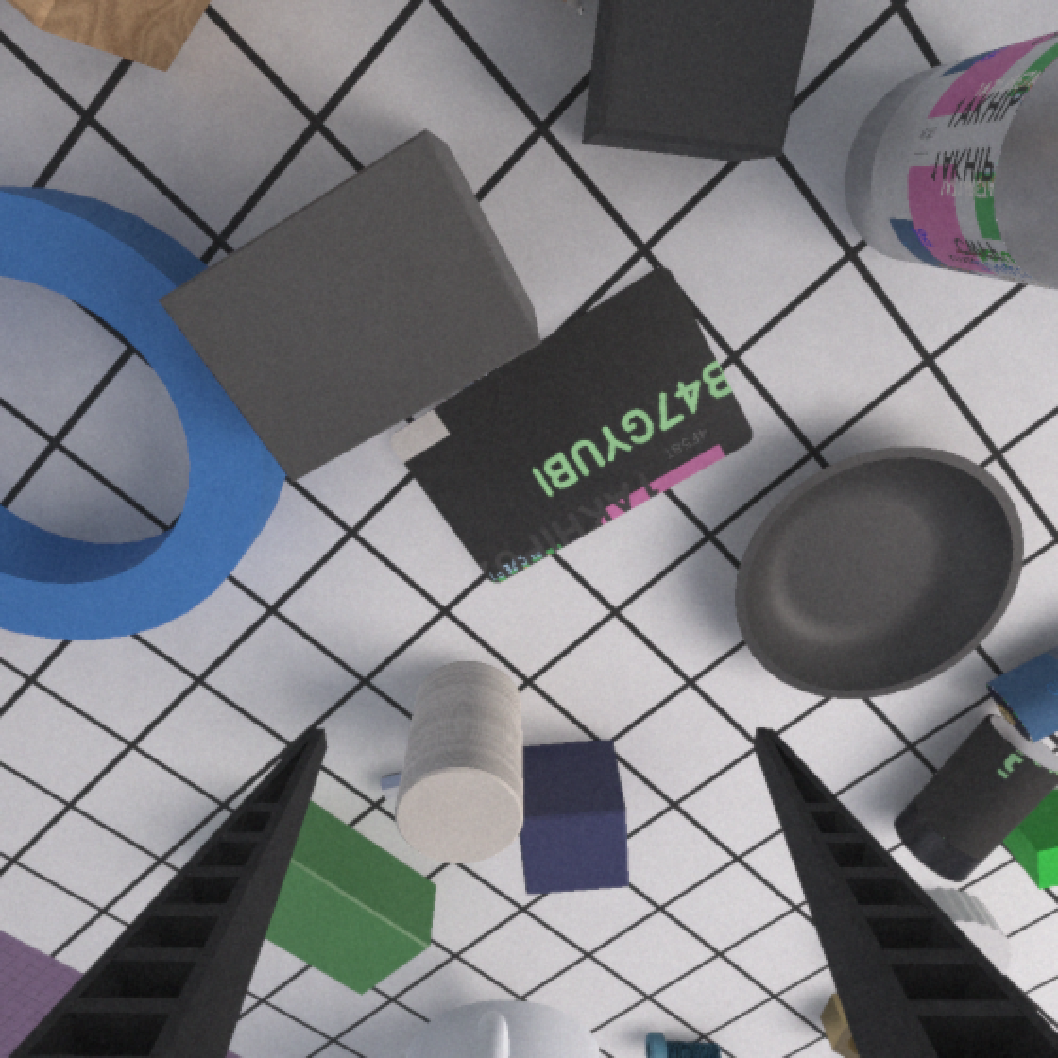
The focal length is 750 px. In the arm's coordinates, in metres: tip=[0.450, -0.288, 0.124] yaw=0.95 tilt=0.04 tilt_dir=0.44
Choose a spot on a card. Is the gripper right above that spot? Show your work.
Card: pixel (577, 429)
Where the gripper would land: (529, 541)
Offset right in the image ≈ 0.013 m
Offset up in the image ≈ 0.034 m
Image right, in the arm's axes = (cos(yaw), sin(yaw)) = (cos(0.95), sin(0.95)) = (0.582, 0.813)
Image up, in the arm's axes = (-sin(yaw), cos(yaw)) = (-0.813, 0.582)
Move = offset right × image right + offset up × image up = 0.013 × (0.582, 0.813) + 0.034 × (-0.813, 0.582) = (-0.020, 0.030) m
New position = tip + move = (0.450, -0.288) + (-0.020, 0.030) = (0.430, -0.258) m
Length of the move = √((-0.020)² + 0.030²) = 0.036 m
Lined up (within 0.02 m)? 0.036 ≥ 0.02, so no
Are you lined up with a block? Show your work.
Block: pixel (359, 308)
Where the gripper would land: (529, 541)
Offset right in the image ≈ -0.033 m
Offset up in the image ≈ 0.072 m
Image right, in the arm's axes = (cos(yaw), sin(yaw)) = (cos(0.95), sin(0.95)) = (0.582, 0.813)
Image up, in the arm's axes = (-sin(yaw), cos(yaw)) = (-0.813, 0.582)
Move = offset right × image right + offset up × image up = -0.033 × (0.582, 0.813) + 0.072 × (-0.813, 0.582) = (-0.078, 0.015) m
New position = tip + move = (0.450, -0.288) + (-0.078, 0.015) = (0.372, -0.273) m
Length of the move = √((-0.078)² + 0.015²) = 0.079 m
Lined up (within 0.02 m)? 0.079 ≥ 0.02, so no
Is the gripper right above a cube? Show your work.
Cube: pixel (573, 819)
Where the gripper would land: (529, 541)
Offset right in the image ≈ 0.012 m
Offset up in the image ≈ -0.075 m
Image right, in the arm's axes = (cos(yaw), sin(yaw)) = (cos(0.95), sin(0.95)) = (0.582, 0.813)
Image up, in the arm's axes = (-sin(yaw), cos(yaw)) = (-0.813, 0.582)
Move = offset right × image right + offset up × image up = 0.012 × (0.582, 0.813) + (-0.075) × (-0.813, 0.582) = (0.068, -0.034) m
New position = tip + move = (0.450, -0.288) + (0.068, -0.034) = (0.518, -0.322) m
Length of the move = √(0.068² + (-0.034)²) = 0.076 m
Lined up (within 0.02 m)? 0.076 ≥ 0.02, so no
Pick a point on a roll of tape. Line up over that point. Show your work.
Roll of tape: pixel (221, 446)
Where the gripper would land: (529, 541)
Offset right in the image ≈ -0.075 m
Offset up in the image ≈ 0.038 m
Image right, in the arm's axes = (cos(yaw), sin(yaw)) = (cos(0.95), sin(0.95)) = (0.582, 0.813)
Image up, in the arm's axes = (-sin(yaw), cos(yaw)) = (-0.813, 0.582)
Move = offset right × image right + offset up × image up = -0.075 × (0.582, 0.813) + 0.038 × (-0.813, 0.582) = (-0.075, -0.039) m
New position = tip + move = (0.450, -0.288) + (-0.075, -0.039) = (0.375, -0.327) m
Length of the move = √((-0.075)² + (-0.039)²) = 0.085 m
Already lined up (within 0.02 m)? 0.085 ≥ 0.02, so no
